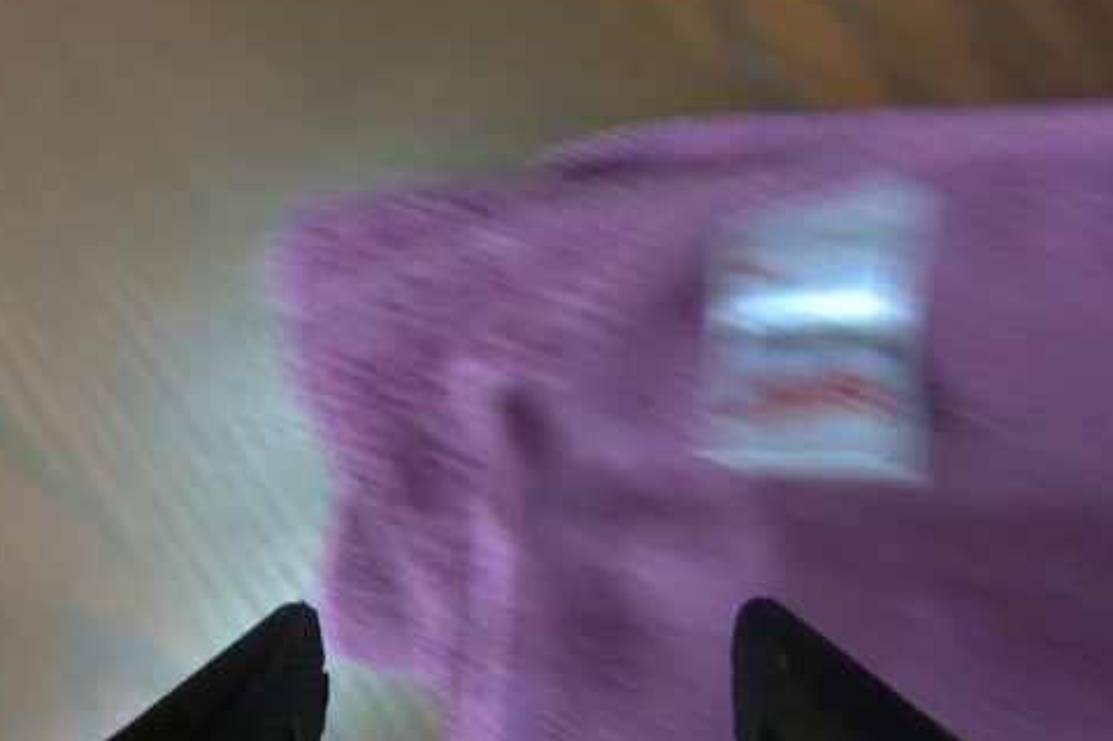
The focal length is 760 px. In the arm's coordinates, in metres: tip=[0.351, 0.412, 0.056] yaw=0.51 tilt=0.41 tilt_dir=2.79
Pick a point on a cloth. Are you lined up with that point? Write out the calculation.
Cloth: at (1039, 586)
Spot straight below the gripper: (603, 515)
Gap right in the image ≈ 0.079 m
Gap up in the image ≈ -0.006 m
Image right, in the arm's axes = (cos(yaw), sin(yaw)) = (cos(0.51), sin(0.51)) = (0.873, 0.488)
Image up, in the arm's axes = (-sin(yaw), cos(yaw)) = (-0.488, 0.873)
Move = gap right × image right + gap up × image up = 0.079 × (0.873, 0.488) + (-0.006) × (-0.488, 0.873) = (0.072, 0.033) m
Target = tip + move = (0.351, 0.412) + (0.072, 0.033) = (0.423, 0.445) m
Distance to move = √(0.072² + 0.033²) = 0.079 m
Lined up (within 0.02 m)? 0.079 ≥ 0.02, so no
